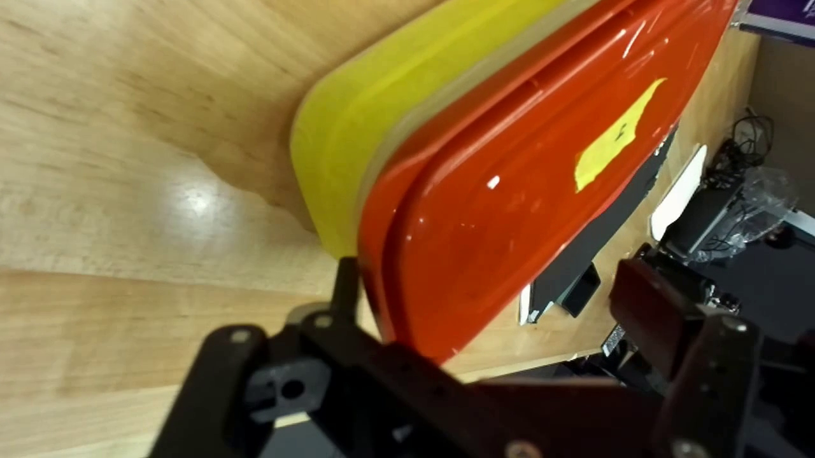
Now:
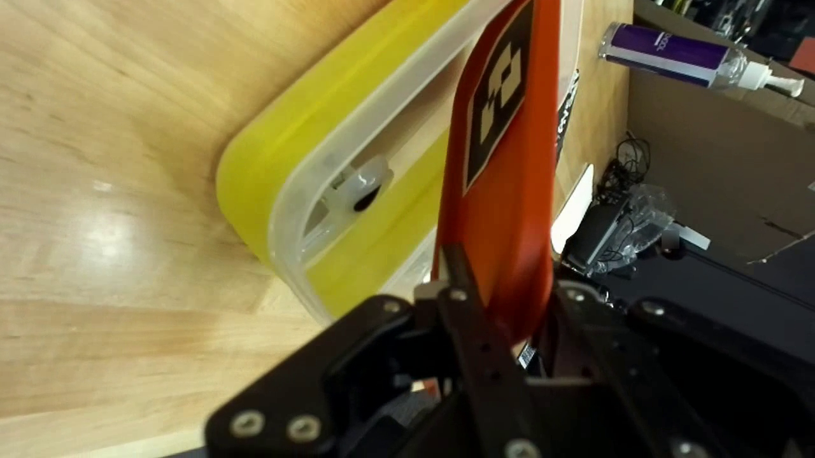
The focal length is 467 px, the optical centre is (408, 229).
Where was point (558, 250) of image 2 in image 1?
[656, 238]
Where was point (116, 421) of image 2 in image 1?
hidden
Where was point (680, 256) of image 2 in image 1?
[789, 245]
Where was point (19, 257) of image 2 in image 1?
[189, 244]
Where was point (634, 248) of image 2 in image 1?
[743, 237]
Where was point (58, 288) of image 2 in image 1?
[217, 272]
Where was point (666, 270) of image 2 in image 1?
[768, 260]
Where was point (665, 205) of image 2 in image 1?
[785, 190]
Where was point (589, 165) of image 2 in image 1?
[702, 146]
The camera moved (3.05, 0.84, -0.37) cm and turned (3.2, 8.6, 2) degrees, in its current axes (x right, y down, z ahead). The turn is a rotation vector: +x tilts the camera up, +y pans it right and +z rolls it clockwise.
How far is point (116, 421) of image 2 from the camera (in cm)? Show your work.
Match in image 1: hidden, so can't triangulate
Depth ~ 23.7 cm
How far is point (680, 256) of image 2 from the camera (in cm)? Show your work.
Match in image 1: (789, 245)
Lens distortion: small
Corrected for the turn = (789, 245) rotated by (-3.2, -8.6, -2) degrees = (686, 257)
Disparity in x = 686 - 680 = 6 px, too small to triangulate
Depth ~ 363.7 cm
